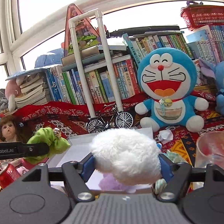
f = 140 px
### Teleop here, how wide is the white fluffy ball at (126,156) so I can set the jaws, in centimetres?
About 6.0 cm, judging by the image.

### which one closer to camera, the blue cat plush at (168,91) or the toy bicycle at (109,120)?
The closer one is the blue cat plush.

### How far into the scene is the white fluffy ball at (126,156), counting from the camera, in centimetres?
I'd estimate 12.7 cm.

